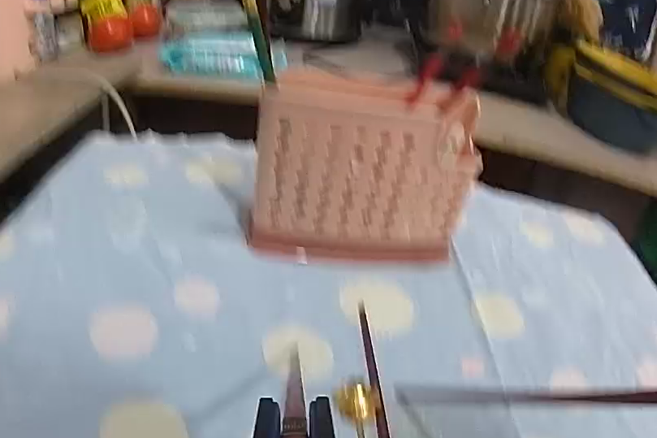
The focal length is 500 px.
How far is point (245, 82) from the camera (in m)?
0.728
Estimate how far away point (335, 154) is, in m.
0.373
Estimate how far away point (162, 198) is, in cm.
47.0
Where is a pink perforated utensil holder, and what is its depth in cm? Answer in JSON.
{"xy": [363, 173], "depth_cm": 38.3}
